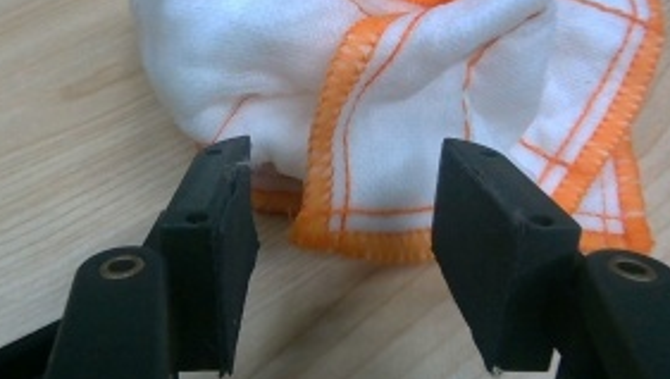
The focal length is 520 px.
### what is distance of the crumpled white cloth at (365, 58) to the camera
A. 4.5 centimeters
B. 7.2 centimeters
C. 2.8 centimeters
D. 11.6 centimeters
D.

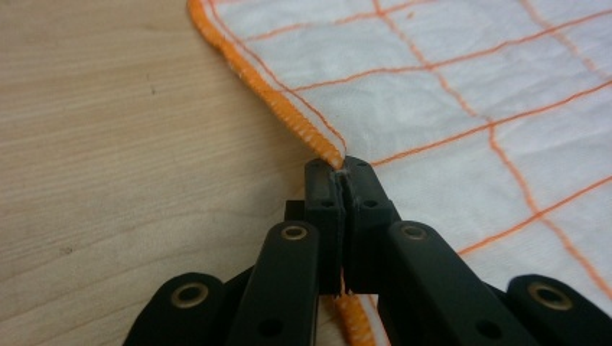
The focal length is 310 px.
### what is distance of the orange hem at (289, 108) to the camera
A. 11.9 centimeters
B. 51.7 centimeters
C. 107.6 centimeters
D. 24.9 centimeters
A.

